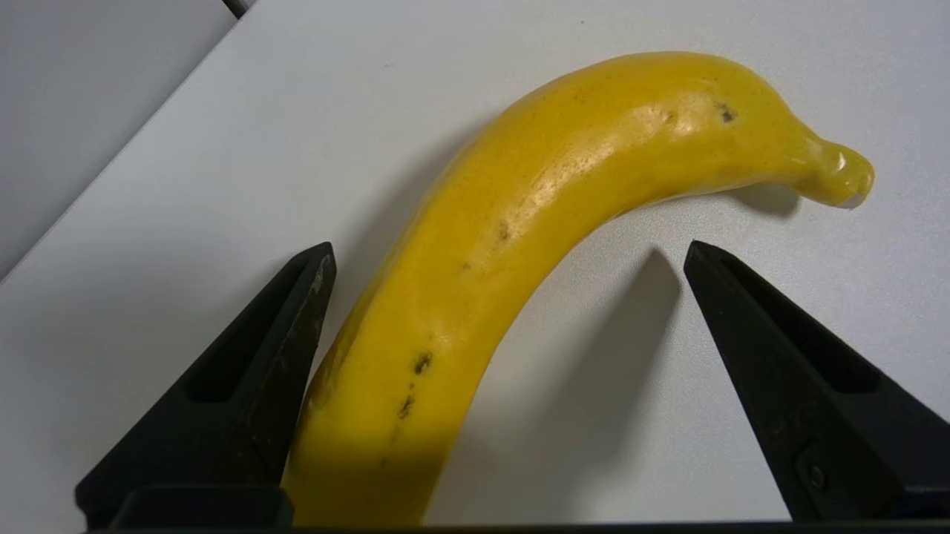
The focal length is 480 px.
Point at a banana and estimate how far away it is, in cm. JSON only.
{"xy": [475, 289], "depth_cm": 9.7}
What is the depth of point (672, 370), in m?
0.138
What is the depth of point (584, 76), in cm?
10.8
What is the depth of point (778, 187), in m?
0.144
